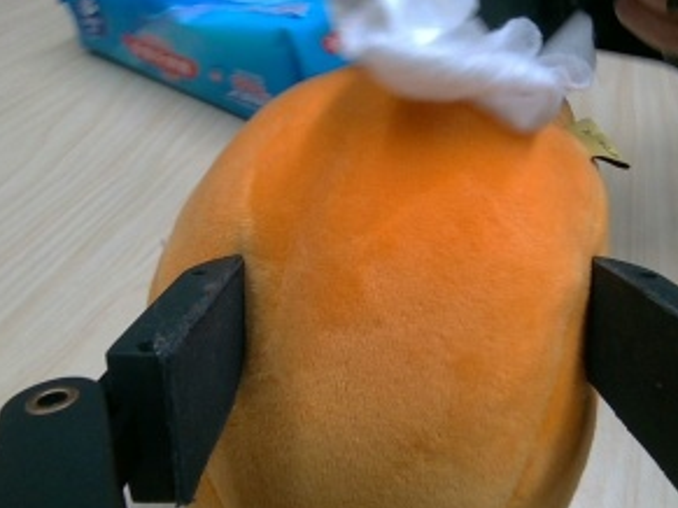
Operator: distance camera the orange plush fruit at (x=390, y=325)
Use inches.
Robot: Somewhere near 3.1 in.
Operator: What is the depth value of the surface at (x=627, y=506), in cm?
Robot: Roughly 15.4 cm.
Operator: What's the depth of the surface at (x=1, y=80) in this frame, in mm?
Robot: The surface at (x=1, y=80) sits about 329 mm away.
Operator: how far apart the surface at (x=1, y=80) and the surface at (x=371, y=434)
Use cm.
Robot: approx 36.1 cm
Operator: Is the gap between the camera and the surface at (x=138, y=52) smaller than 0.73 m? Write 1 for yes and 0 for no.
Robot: 1
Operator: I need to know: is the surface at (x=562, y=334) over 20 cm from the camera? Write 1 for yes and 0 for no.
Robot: 0
